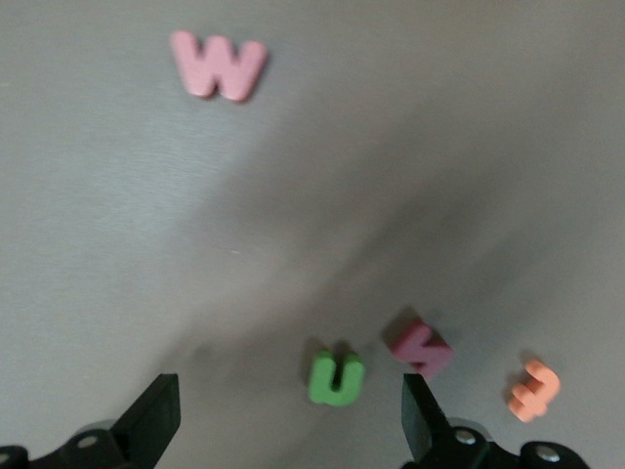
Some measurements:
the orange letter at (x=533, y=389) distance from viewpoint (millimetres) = 196
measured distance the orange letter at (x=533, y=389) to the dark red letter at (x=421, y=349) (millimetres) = 68
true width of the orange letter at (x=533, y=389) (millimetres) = 18
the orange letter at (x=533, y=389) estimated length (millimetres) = 31
